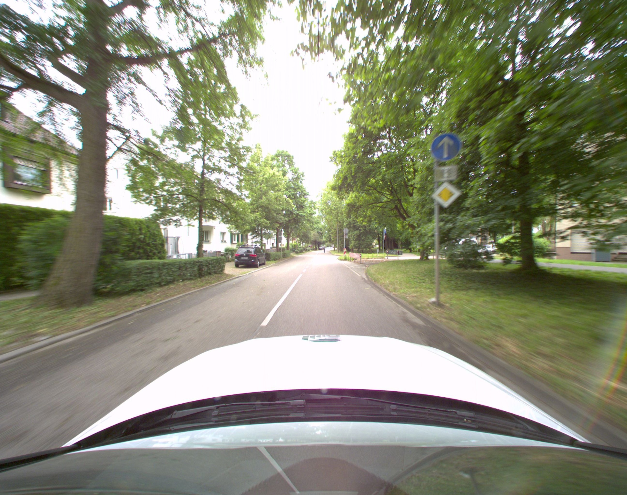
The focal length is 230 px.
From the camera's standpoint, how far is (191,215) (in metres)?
13.0

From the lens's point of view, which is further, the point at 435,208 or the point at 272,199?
the point at 272,199

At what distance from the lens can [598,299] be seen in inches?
199

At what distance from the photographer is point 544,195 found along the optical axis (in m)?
5.66

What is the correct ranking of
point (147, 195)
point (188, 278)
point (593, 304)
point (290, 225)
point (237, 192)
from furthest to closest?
point (290, 225) → point (237, 192) → point (147, 195) → point (188, 278) → point (593, 304)

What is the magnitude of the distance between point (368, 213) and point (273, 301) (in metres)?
19.8

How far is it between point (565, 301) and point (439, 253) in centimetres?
281

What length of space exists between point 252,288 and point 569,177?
8801 millimetres

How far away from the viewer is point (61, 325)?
14.1ft

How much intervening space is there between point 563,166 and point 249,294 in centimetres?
888

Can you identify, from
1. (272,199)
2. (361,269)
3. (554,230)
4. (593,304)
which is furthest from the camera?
(272,199)

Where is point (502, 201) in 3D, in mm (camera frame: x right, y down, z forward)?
(4615, -1092, 5867)

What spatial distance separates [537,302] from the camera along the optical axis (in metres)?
4.89

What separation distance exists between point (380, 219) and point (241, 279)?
15072 mm

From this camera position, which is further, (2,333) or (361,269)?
(361,269)

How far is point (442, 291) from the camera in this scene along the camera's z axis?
6.38m

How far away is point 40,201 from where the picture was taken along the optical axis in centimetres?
1227

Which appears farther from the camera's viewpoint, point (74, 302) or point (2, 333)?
point (74, 302)

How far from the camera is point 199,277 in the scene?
10.2m

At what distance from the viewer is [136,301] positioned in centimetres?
609

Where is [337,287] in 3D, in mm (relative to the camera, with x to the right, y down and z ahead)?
(730, 1541, 8786)

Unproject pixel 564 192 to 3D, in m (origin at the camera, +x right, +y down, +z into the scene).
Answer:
(5.39, -1.15, 5.13)

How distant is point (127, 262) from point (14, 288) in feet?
15.0
